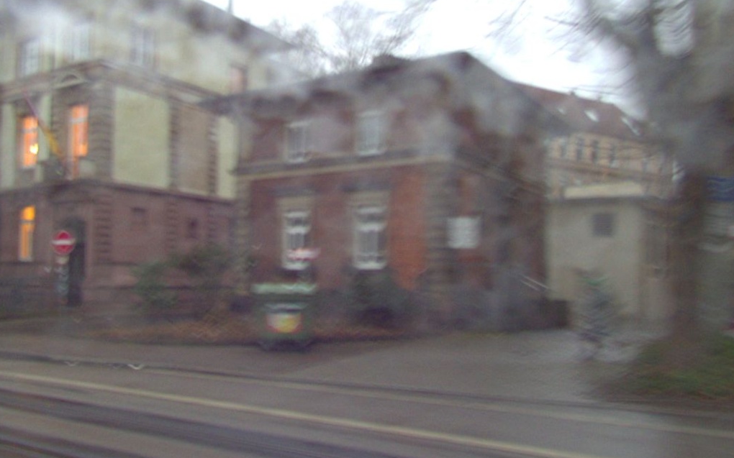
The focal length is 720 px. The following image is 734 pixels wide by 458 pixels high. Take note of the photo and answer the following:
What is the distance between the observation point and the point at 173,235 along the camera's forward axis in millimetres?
29159

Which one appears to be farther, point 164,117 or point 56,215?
point 164,117

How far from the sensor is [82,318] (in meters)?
24.3

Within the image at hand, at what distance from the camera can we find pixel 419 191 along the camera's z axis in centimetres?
2045

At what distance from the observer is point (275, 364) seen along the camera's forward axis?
14636 mm

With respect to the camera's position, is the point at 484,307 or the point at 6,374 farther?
the point at 484,307

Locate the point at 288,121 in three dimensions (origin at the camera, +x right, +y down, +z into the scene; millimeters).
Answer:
(-2544, -3339, 22939)

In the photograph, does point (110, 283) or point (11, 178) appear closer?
point (110, 283)

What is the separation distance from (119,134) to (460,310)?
1507 cm

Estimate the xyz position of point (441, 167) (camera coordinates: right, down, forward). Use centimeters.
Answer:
(197, -161, 2015)

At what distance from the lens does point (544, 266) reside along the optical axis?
2764cm

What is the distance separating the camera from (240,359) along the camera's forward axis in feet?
46.2

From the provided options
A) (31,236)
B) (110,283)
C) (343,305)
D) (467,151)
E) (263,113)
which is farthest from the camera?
(31,236)

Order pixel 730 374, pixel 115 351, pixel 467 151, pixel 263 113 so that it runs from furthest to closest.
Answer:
pixel 263 113
pixel 467 151
pixel 115 351
pixel 730 374

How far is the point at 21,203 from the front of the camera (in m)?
28.4

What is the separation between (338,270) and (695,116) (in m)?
12.2

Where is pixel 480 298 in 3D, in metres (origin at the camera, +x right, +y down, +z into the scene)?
(3.29, 2.02, 21.88)

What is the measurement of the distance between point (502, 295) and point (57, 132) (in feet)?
60.7

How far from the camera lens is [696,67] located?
11330mm

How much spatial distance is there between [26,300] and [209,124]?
35.2 ft

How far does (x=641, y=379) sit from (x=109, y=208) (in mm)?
20763

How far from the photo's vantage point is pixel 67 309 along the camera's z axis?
2679 cm

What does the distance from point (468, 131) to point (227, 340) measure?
964cm
